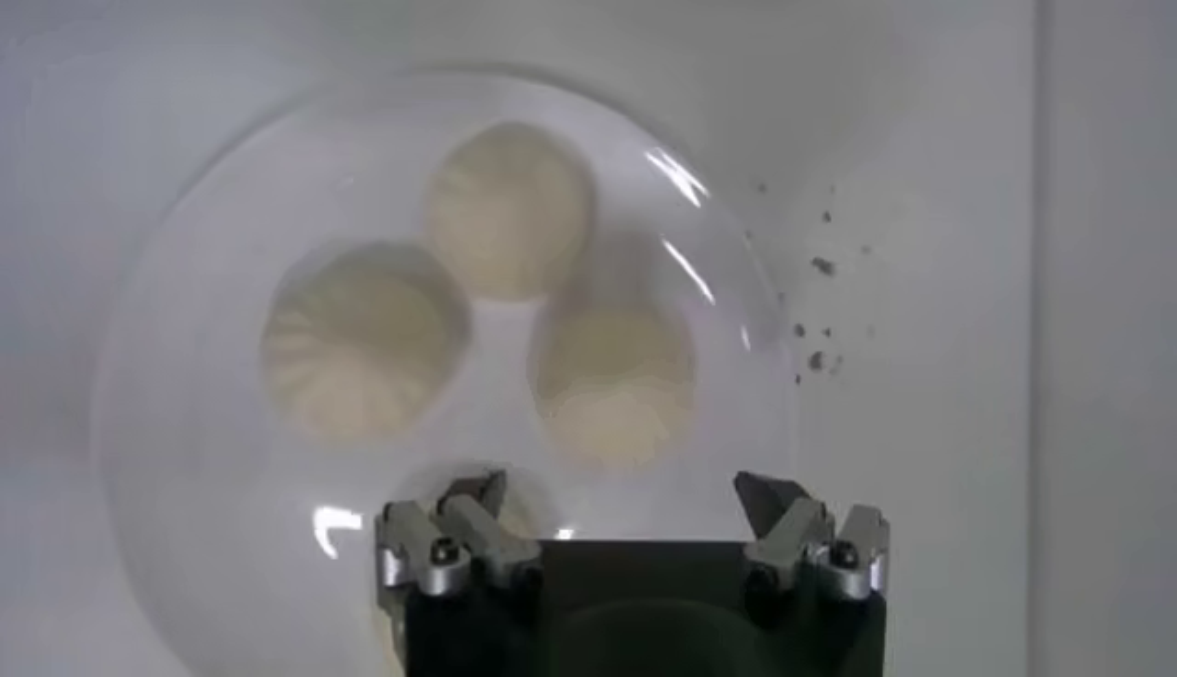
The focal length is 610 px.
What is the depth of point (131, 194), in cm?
27.8
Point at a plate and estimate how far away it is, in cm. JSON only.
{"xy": [186, 352], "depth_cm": 26.4}
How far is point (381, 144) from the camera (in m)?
0.286
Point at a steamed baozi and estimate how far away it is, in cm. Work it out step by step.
Location: (506, 208)
Edges: (468, 289), (550, 133)
Span in the image = sqrt((550 - 468)**2 + (289 - 133)**2) = 176 px
Actual span ~ 8.8 cm
Distance from the camera = focal length * actual span / span in the image = 610 * 8.8 / 176 = 30.5 cm
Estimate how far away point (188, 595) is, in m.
0.261
